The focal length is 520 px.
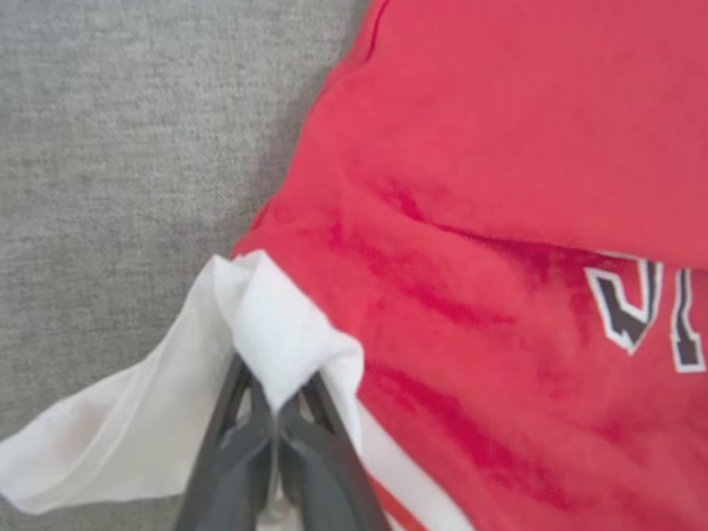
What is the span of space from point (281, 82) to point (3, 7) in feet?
0.19

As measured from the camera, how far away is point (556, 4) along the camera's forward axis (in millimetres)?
141

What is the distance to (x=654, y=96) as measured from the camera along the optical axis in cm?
15.4

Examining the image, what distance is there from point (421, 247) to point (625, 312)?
6.6 centimetres

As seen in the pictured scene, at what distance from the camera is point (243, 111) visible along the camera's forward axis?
11.0 cm

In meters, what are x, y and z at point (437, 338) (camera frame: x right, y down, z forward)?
(0.019, 0.017, 0.124)

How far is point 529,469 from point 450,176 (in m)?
0.07

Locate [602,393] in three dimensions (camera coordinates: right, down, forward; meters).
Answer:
(0.065, 0.034, 0.144)

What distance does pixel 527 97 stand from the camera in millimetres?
137

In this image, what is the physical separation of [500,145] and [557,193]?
0.76 inches

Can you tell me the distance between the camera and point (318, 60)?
11.5 centimetres

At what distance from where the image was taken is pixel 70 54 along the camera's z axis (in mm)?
98

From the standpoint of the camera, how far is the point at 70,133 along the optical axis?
0.10 metres

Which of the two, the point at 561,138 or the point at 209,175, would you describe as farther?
the point at 561,138

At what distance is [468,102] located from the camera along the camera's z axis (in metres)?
0.13

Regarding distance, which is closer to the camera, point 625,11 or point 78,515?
point 78,515

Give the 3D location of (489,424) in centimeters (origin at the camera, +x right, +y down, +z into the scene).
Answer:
(3.2, 3.8, 12.7)

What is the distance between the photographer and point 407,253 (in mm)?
119

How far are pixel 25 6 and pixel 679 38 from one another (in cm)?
17.1

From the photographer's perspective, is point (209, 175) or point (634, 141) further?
point (634, 141)
